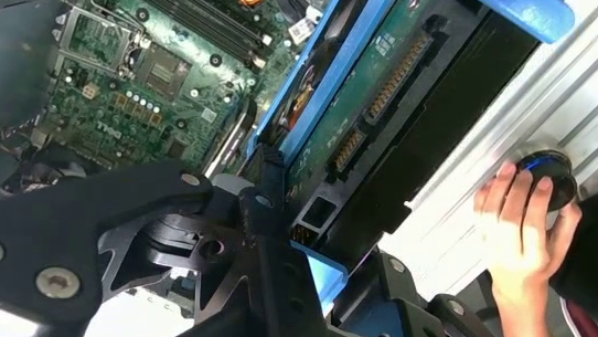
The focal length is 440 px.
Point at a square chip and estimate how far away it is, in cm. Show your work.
Pixel: (162, 70)
Endpoints: (142, 60), (182, 82)
Size in the image = sqrt((182 - 142)**2 + (82 - 60)**2) = 46 px
Physical size ~ 4.1 cm
Depth = focal length * physical size / size in the image = 440 * 4.1 / 46 = 39.2 cm
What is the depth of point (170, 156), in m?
0.465
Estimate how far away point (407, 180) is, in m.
0.114
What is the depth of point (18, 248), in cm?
6.9
